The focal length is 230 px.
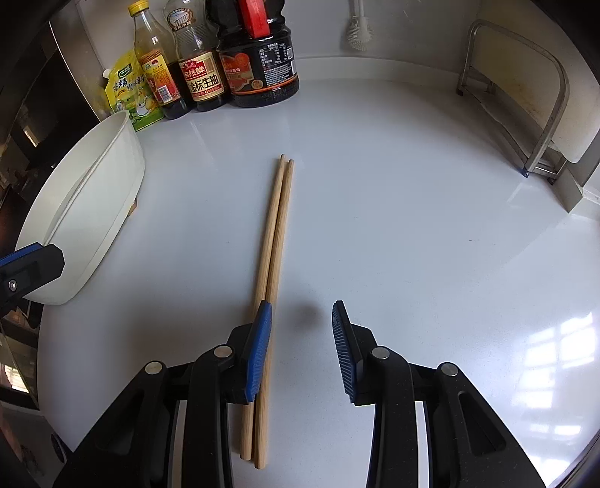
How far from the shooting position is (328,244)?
157mm

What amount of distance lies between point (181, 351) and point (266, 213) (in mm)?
121

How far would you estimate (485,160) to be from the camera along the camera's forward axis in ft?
0.597

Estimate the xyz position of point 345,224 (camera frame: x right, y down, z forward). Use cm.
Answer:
(3.2, -2.3, 16.3)

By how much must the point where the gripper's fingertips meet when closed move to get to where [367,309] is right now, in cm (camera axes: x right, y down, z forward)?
(3.9, -0.4, 0.5)

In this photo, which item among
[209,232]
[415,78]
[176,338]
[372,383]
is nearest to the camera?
[372,383]

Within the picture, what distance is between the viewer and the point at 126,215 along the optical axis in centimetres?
19.1

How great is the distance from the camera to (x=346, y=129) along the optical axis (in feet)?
0.709

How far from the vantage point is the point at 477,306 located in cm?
12.3

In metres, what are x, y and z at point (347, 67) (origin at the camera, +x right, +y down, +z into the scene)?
(0.075, -0.302, 0.273)

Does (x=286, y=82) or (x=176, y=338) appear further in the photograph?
(x=286, y=82)

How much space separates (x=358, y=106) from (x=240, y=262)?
238 millimetres

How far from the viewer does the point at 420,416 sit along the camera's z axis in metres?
0.099

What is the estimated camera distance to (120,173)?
16.5cm

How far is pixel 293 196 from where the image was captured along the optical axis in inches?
7.10

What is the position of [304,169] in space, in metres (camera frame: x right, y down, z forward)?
(0.003, -0.076, 0.193)

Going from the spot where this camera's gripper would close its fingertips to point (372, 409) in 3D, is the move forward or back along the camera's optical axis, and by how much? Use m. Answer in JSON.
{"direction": "back", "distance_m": 0.023}

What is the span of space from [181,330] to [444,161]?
0.274m

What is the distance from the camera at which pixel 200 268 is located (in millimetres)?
161

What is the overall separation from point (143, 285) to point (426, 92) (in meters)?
0.451

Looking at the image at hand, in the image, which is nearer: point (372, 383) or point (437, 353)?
point (372, 383)

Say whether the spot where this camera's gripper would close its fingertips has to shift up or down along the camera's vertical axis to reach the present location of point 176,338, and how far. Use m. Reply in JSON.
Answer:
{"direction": "down", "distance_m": 0.022}

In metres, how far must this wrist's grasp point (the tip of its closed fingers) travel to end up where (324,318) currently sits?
0.014

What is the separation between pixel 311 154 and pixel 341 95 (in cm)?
14.5

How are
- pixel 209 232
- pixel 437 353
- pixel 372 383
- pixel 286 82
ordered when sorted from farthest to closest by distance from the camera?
pixel 286 82, pixel 209 232, pixel 437 353, pixel 372 383

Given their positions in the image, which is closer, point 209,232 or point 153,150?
point 209,232

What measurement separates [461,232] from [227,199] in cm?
19.6
